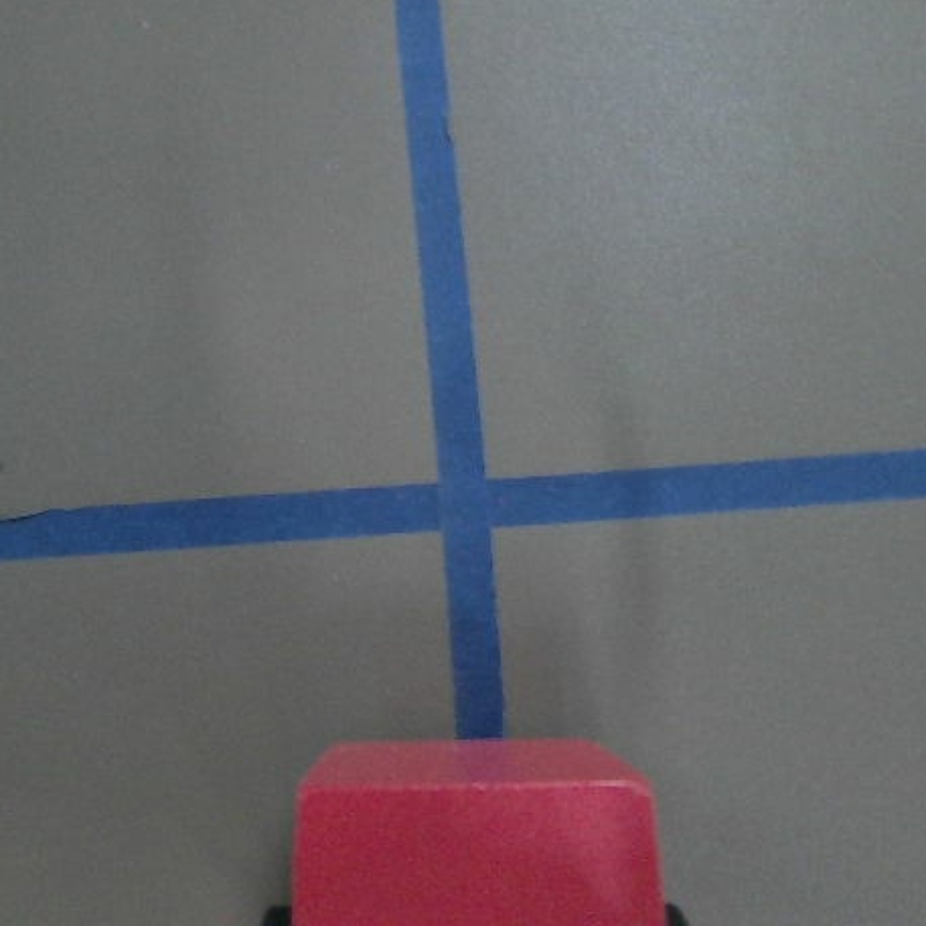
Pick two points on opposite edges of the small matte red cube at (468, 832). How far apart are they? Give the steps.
Physical span ≈ 5.2 cm
Opposite edges: (296, 832), (655, 832)
Span in the image = 655 - 296 = 359 px
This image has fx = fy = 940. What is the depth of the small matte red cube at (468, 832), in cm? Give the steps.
Depth = focal length × physical span / span in the image = 940 × 5.2 / 359 = 13.6 cm
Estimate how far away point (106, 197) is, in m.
0.209
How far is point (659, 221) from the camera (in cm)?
20.3
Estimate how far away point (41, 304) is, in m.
0.206
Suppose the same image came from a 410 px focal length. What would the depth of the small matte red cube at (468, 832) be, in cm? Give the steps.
Depth = focal length × physical span / span in the image = 410 × 5.2 / 359 = 5.9 cm
